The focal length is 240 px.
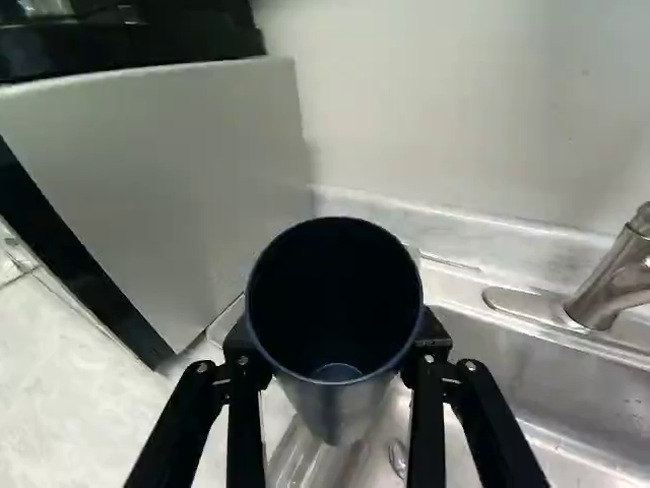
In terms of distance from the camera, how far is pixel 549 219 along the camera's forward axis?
36.6 cm

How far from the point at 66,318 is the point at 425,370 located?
0.536 m

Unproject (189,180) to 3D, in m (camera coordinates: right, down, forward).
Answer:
(-0.146, -0.074, 0.237)

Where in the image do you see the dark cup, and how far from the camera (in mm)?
[334, 402], 99 mm

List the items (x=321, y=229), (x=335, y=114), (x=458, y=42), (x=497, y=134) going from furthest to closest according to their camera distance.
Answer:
(x=335, y=114), (x=497, y=134), (x=458, y=42), (x=321, y=229)

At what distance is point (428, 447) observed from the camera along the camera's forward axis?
83mm

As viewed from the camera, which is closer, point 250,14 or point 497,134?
point 250,14

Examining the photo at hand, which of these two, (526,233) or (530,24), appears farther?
(526,233)

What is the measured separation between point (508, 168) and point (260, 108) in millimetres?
360

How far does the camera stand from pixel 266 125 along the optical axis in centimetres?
30.9

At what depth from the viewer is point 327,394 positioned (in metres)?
0.093

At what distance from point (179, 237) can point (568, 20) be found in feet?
1.598

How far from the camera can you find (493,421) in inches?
3.57

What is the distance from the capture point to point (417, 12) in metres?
0.297

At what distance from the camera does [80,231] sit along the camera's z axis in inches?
7.17

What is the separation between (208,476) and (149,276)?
0.669 ft

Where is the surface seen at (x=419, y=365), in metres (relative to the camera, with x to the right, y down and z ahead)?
(0.041, 0.054, 0.116)

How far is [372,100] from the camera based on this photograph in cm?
38.2
